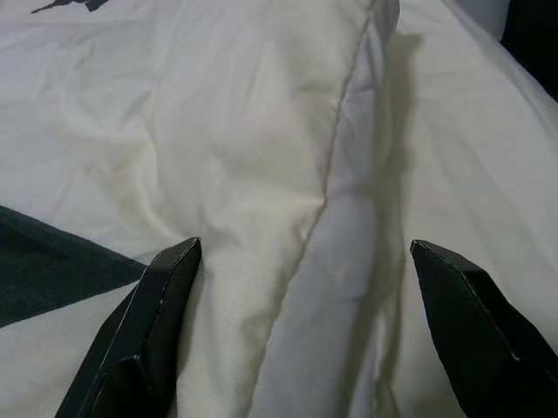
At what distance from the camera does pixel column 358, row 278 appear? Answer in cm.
Close to 8.9 cm.
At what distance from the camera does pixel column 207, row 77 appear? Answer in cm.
Close to 12.0 cm.
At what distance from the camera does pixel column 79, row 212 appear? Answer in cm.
Close to 13.3 cm.
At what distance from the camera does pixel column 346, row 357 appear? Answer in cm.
Close to 7.8 cm.
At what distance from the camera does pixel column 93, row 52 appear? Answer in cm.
Close to 20.2 cm.
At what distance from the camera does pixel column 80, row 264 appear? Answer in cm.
Close to 11.6 cm.
